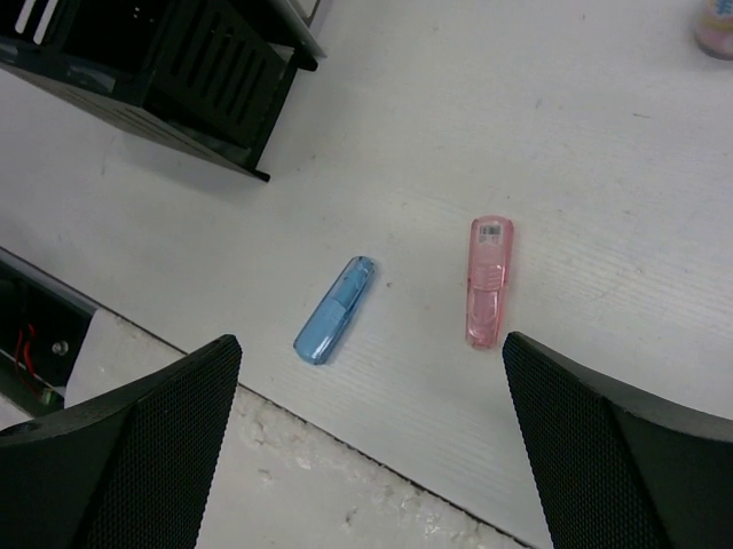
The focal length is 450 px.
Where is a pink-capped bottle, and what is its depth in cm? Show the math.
Position in the image: (493, 231)
Opposite edges: (483, 348), (493, 216)
Apparent size = √((493 − 483)² + (348 − 216)²) = 132 px
Physical size ≈ 8.5 cm
Depth = focal length × physical size ÷ apparent size = 450 × 8.5 ÷ 132 = 29.0 cm
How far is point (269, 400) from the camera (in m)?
0.341
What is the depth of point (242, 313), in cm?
36.0
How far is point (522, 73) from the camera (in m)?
0.311
